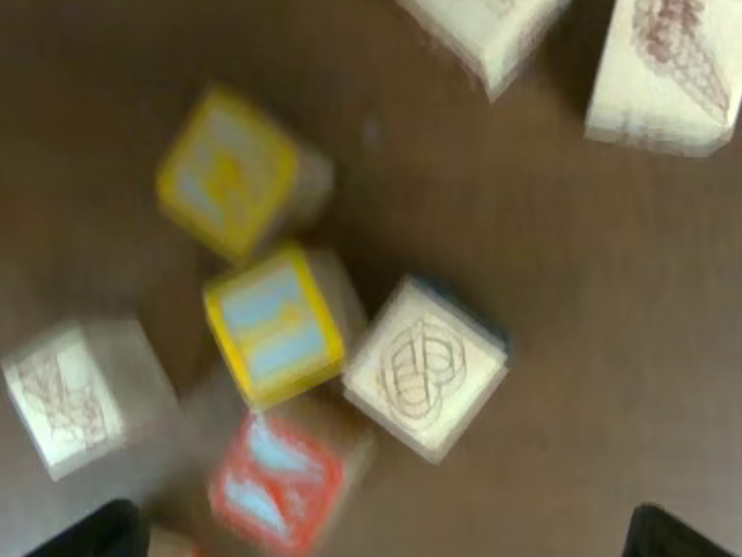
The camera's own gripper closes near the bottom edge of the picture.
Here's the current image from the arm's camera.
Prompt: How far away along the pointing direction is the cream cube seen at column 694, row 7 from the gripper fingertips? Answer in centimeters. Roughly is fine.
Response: 8 cm

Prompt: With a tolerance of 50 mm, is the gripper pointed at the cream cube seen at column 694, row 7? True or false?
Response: false

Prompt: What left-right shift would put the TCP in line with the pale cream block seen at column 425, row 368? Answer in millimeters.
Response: right: 10 mm

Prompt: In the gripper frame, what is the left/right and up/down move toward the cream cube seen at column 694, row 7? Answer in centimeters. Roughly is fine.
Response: right: 7 cm, up: 7 cm

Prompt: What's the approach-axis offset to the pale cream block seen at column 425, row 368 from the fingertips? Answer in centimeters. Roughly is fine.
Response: 7 cm

